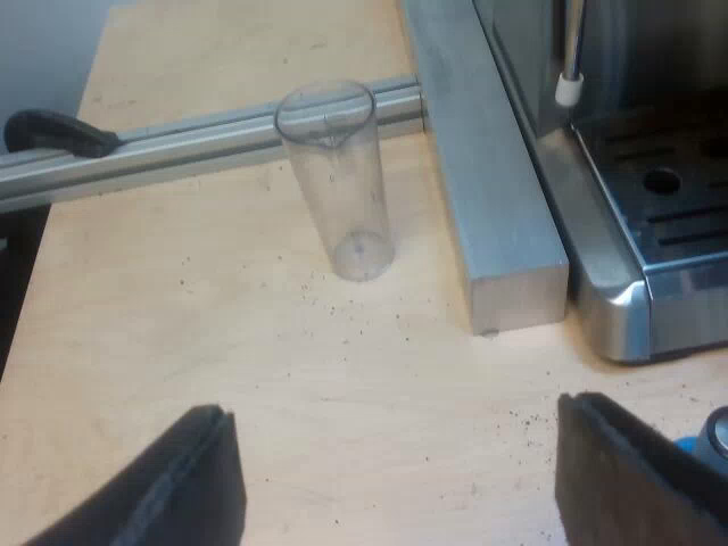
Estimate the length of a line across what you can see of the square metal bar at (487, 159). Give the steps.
Actual span ≈ 5.1 cm
Endpoints: (441, 170), (526, 151)
Span in the image = √((526 − 441)² + (170 − 151)²) = 87 px
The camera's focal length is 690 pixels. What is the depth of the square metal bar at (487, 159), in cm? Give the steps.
Distance from the camera = focal length × actual span / span in the image = 690 × 5.1 / 87 = 40.4 cm
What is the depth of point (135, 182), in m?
0.511
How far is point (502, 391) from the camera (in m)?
0.363
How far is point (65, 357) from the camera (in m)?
0.418
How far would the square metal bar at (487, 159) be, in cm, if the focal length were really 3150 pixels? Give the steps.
Distance from the camera = focal length × actual span / span in the image = 3150 × 5.1 / 87 = 184.7 cm
